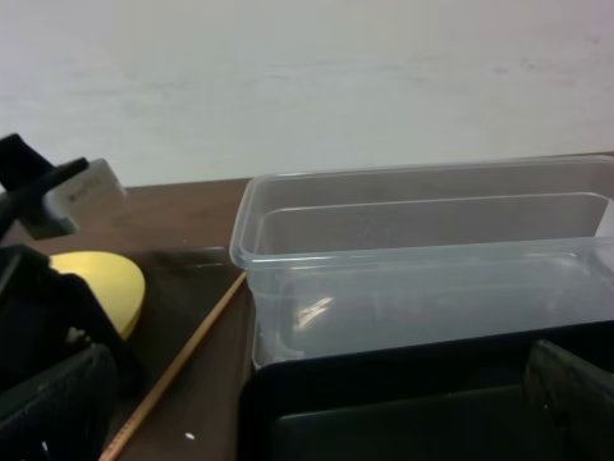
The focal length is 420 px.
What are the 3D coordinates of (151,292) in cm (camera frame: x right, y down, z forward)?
(-14.6, 5.8, 39.0)

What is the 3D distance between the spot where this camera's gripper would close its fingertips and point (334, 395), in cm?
18.7

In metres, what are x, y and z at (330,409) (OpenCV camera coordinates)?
(0.016, 0.116, 0.270)

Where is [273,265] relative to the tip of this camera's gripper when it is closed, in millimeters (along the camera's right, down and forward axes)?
(-21, -13, 156)

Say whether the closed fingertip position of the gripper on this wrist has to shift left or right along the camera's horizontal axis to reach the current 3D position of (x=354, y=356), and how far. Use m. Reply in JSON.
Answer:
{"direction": "right", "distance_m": 0.029}

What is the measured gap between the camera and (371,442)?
249 mm

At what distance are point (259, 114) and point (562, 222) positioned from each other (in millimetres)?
388

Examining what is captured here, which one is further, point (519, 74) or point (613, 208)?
point (519, 74)

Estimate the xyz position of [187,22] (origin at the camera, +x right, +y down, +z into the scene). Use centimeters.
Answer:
(-14.8, -25.7, 51.1)

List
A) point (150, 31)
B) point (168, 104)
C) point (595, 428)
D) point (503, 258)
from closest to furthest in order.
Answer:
1. point (595, 428)
2. point (503, 258)
3. point (150, 31)
4. point (168, 104)

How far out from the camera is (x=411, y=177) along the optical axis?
0.354 metres

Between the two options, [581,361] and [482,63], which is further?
[482,63]

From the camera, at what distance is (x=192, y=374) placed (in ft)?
0.997

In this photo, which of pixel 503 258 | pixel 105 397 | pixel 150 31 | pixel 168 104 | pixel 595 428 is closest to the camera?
pixel 595 428

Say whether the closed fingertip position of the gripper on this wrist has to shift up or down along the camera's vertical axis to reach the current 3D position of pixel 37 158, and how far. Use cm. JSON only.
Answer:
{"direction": "up", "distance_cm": 7.1}

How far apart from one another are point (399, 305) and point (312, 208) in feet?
0.415

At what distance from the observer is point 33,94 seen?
21.62 inches

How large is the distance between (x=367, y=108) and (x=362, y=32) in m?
0.096

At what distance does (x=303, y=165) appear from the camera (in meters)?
0.609

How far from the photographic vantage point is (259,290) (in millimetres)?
266

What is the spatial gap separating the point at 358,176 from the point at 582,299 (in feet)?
0.612

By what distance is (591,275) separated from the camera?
265 mm

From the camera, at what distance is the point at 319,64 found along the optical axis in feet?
1.767

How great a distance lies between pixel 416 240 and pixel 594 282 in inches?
5.80

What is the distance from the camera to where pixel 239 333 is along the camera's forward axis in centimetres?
33.7

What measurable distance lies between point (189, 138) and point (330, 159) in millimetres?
202

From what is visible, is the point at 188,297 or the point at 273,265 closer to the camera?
the point at 273,265
